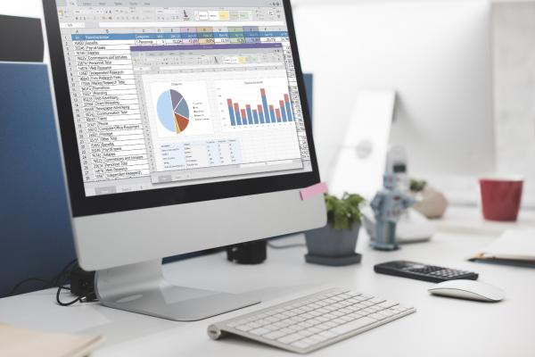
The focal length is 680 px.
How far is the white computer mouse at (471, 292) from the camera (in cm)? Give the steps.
Edge pixels: (429, 289), (504, 297)
Actual span ≈ 12.5 cm
Span in the image = sqrt((504 - 429)^2 + (297 - 289)^2) = 75 px
Distance from the camera = focal length * actual span / span in the image = 680 * 12.5 / 75 = 113.3 cm
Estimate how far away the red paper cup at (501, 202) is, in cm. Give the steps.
Edge pixels: (479, 188), (523, 188)
Actual span ≈ 12.4 cm
Span in the image = 523 - 479 = 44 px
Distance from the camera = focal length * actual span / span in the image = 680 * 12.4 / 44 = 191.6 cm
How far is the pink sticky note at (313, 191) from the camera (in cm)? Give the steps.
Edge pixels: (299, 195), (327, 186)
Actual span ≈ 5.4 cm
Span in the image = sqrt((327 - 299)^2 + (195 - 186)^2) = 29 px
Distance from the camera = focal length * actual span / span in the image = 680 * 5.4 / 29 = 126.6 cm
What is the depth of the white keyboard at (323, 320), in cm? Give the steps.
Edge pixels: (208, 335), (414, 309)
Actual span ≈ 29.5 cm
Span in the image = sqrt((414 - 208)^2 + (335 - 309)^2) = 208 px
Distance from the camera = focal length * actual span / span in the image = 680 * 29.5 / 208 = 96.4 cm
